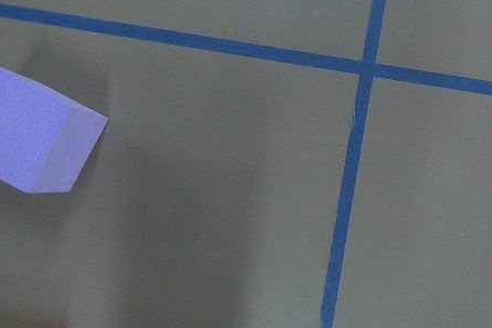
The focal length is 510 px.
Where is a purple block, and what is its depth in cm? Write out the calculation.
Position in the image: (21, 131)
Opposite edges: (1, 180), (50, 89)
Apparent span = √((50 - 1)² + (180 - 89)²) = 103 px
Actual span ≈ 6.4 cm
Distance = focal length × actual span / apparent span = 510 × 6.4 / 103 = 31.7 cm
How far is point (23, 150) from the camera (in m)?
0.317
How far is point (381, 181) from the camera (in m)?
0.375
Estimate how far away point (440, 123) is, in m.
0.377
